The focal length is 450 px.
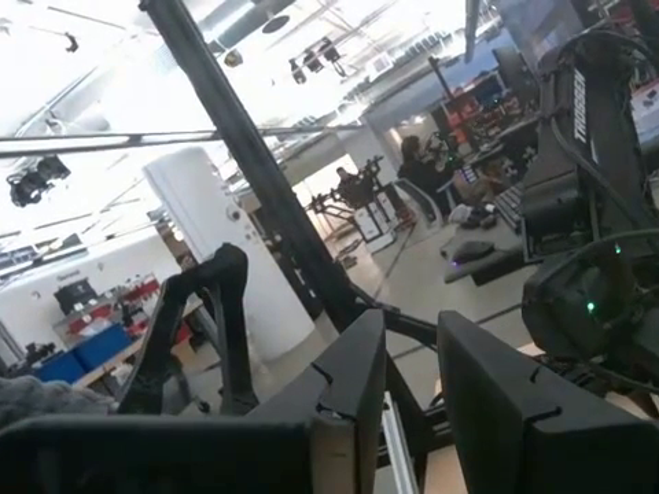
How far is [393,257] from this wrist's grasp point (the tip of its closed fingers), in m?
4.687

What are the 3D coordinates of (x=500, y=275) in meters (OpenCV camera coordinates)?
(0.393, 0.065, 0.988)

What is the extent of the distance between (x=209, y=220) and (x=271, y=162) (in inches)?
159.54

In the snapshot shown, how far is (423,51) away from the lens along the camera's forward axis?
4.075 m

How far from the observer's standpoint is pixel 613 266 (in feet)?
1.219

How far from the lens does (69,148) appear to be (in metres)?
3.009

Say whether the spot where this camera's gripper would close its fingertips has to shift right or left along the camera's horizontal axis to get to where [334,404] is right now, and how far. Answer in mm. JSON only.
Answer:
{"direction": "left", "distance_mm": 20}

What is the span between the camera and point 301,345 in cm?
453.2

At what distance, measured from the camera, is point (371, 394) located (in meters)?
0.074

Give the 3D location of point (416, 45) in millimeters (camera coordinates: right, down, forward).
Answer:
(818, -1876, 4085)

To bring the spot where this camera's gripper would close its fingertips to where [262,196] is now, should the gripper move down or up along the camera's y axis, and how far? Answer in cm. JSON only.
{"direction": "up", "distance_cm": 8.2}

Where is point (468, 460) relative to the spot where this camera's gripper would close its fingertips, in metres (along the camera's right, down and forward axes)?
(0.006, 0.022, -0.026)

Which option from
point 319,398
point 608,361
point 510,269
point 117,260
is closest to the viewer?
point 319,398

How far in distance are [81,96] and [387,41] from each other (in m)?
2.672

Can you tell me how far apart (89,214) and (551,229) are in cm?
529.0

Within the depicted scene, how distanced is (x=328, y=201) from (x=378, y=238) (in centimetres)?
67.5

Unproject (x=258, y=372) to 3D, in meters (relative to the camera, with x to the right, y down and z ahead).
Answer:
(-0.690, 1.246, 4.481)

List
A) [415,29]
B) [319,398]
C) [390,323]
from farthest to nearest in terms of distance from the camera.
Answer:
1. [415,29]
2. [390,323]
3. [319,398]

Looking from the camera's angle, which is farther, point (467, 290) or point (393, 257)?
point (393, 257)

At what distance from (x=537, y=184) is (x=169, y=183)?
436.9 cm

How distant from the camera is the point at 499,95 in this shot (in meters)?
3.870

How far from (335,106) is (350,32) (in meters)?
0.699

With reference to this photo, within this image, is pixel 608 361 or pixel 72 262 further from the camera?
pixel 72 262

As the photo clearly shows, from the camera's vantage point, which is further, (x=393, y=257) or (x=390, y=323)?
(x=393, y=257)

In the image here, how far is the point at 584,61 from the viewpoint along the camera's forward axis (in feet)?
1.479

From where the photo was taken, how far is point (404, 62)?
13.654 ft

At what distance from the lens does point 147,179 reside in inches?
168.69
